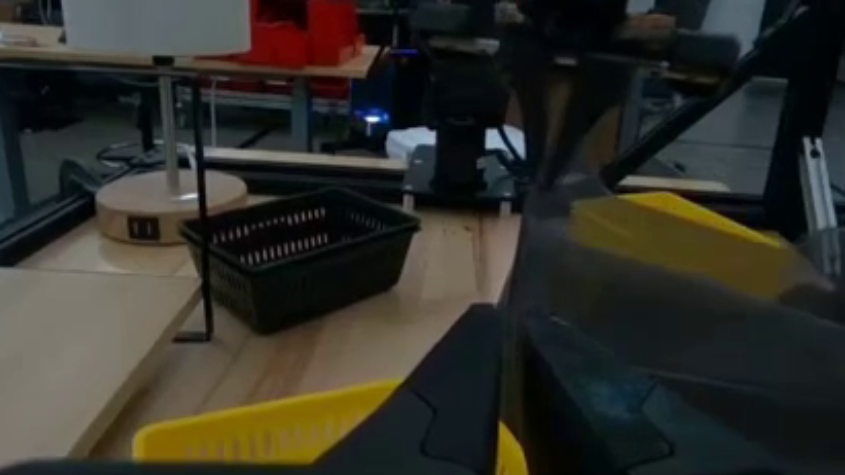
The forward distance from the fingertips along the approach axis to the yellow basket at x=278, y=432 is 15.9 cm.
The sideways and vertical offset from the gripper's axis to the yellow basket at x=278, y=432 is 9.3 cm left and 14.0 cm down.
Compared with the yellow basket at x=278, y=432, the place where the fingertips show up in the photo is higher.
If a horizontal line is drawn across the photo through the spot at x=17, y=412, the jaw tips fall above it.
